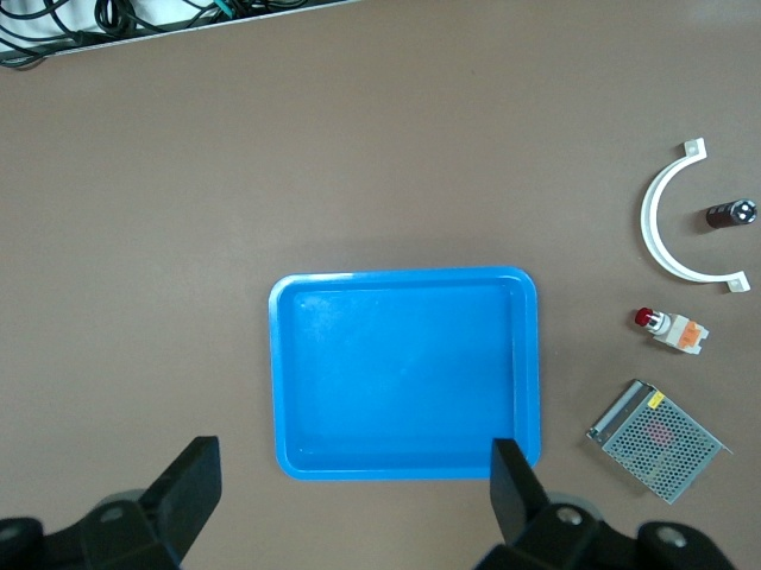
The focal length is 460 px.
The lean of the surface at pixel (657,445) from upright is 89°.
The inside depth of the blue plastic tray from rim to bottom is 1.2 in.
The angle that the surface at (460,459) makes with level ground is 61°.
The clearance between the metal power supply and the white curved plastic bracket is 5.4 in.
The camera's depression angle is 87°.
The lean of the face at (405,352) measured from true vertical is 90°.
